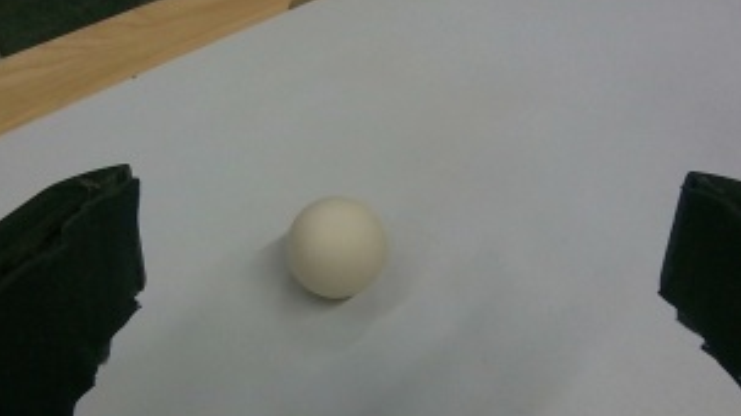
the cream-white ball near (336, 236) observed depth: 19.6 centimetres.
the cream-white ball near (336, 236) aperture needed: 3.7 centimetres.
